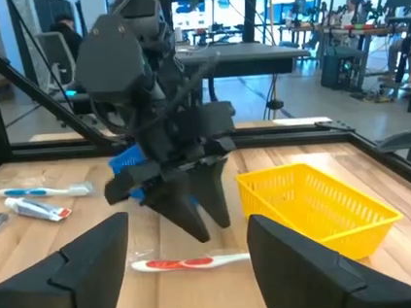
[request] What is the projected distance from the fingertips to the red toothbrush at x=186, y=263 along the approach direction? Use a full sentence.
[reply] The remaining forward travel before the fingers are even with the red toothbrush at x=186, y=263 is 0.195 m.
